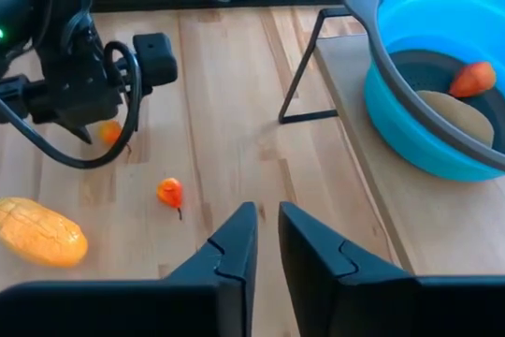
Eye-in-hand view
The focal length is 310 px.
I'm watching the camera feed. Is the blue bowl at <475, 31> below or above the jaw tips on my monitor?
above
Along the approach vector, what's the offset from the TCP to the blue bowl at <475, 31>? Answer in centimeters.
20.6 centimeters
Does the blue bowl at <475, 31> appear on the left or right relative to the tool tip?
right
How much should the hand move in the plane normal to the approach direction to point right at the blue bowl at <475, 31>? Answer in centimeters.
20.0 centimeters to the right, 7.4 centimeters up
